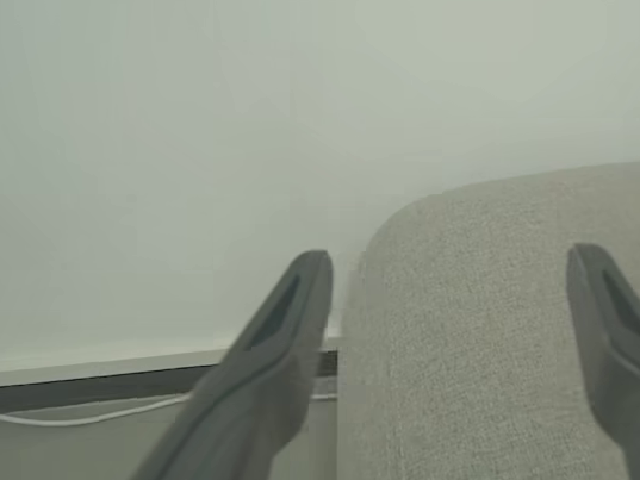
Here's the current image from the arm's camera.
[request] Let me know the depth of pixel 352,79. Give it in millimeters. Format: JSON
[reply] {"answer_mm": 542}
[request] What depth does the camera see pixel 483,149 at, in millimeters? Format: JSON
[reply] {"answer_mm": 581}
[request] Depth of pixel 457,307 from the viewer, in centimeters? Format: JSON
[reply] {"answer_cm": 32.4}
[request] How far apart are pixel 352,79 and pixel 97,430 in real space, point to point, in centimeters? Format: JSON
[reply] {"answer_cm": 52.0}
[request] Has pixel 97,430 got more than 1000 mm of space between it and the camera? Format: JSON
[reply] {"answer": false}
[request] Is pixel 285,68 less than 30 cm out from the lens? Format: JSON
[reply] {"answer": false}
